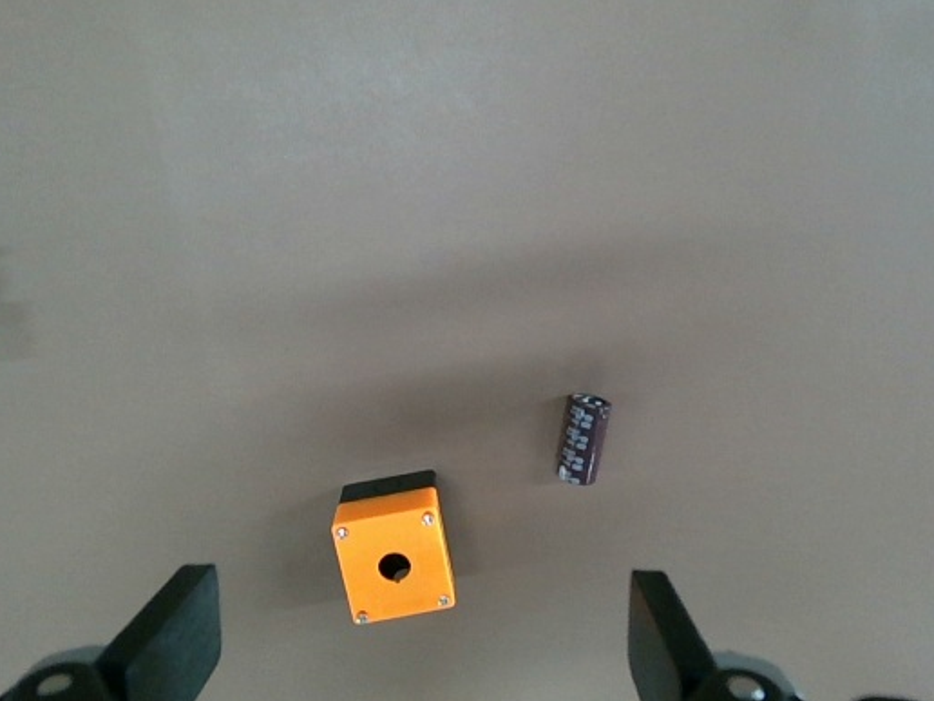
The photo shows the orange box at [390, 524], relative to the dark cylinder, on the left.
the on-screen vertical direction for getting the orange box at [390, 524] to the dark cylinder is up
